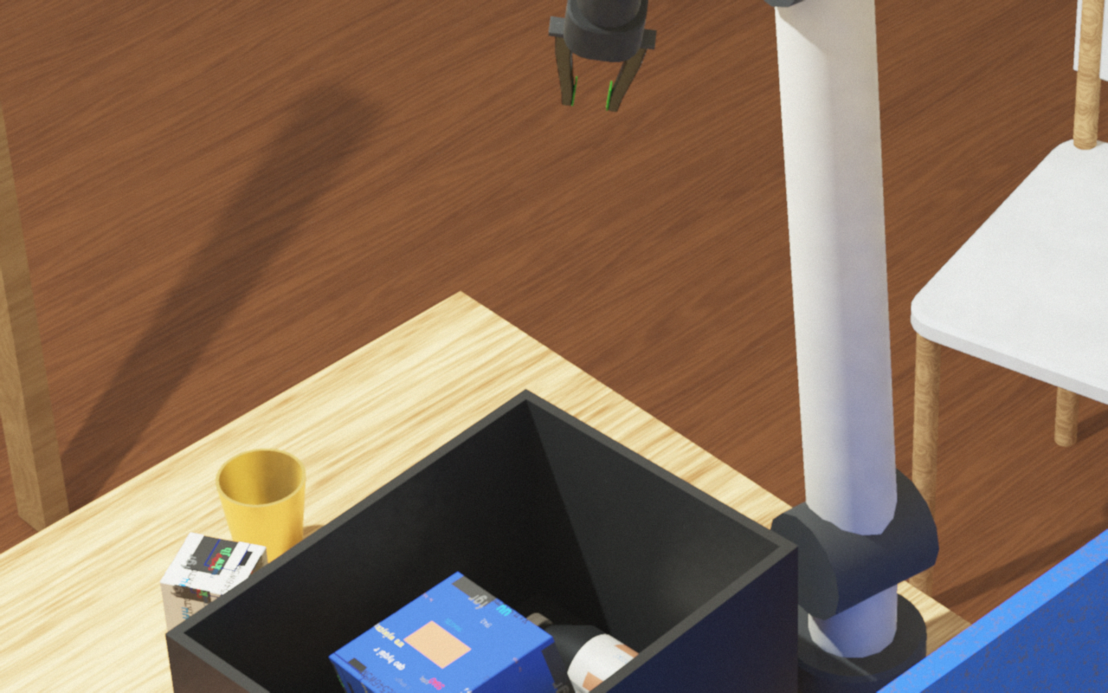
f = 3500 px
sensor-to-pixel x=410, y=245 distance - 4.9m.
sensor-to-cup @ x=263, y=498 distance - 3.1m.
sensor-to-pixel x=885, y=503 distance - 2.8m.
sensor-to-pixel x=419, y=124 distance - 5.1m.
sensor-to-pixel x=154, y=564 distance - 3.1m.
sensor-to-pixel x=705, y=76 distance - 5.2m.
range the cup @ x=263, y=498 to pixel x=885, y=503 - 0.6m.
pixel x=610, y=471 observed depth - 2.9m.
